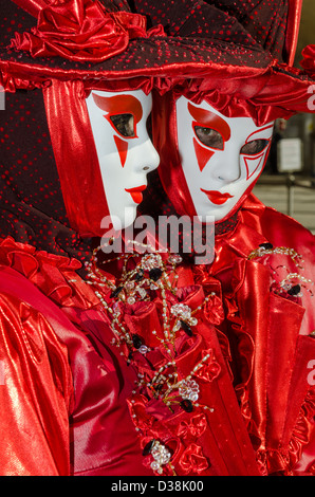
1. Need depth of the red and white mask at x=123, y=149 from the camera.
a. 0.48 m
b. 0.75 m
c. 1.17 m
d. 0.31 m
c
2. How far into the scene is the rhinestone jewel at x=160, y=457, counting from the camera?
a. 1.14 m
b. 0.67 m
a
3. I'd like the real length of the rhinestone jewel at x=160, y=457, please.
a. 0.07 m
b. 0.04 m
b
